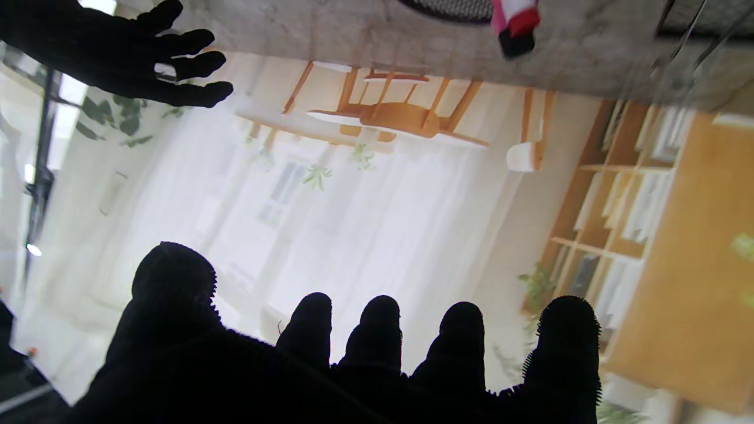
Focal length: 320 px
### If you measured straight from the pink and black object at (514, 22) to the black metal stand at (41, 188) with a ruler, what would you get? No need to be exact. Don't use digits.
one hundred thirty-eight centimetres

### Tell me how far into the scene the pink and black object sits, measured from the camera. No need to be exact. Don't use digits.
sixteen centimetres

